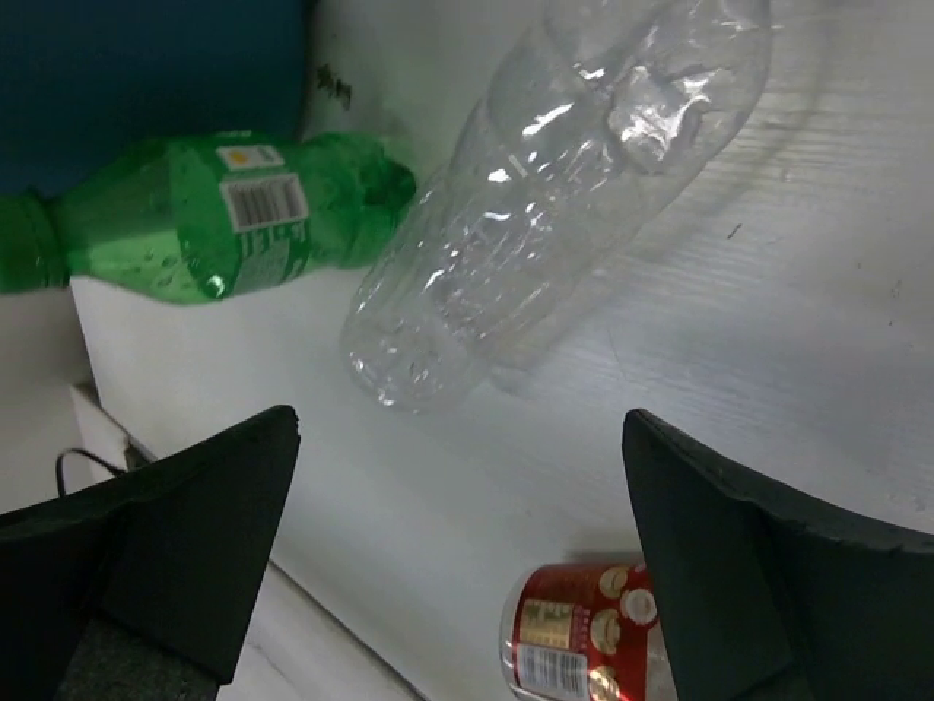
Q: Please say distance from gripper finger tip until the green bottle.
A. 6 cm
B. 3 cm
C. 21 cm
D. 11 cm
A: D
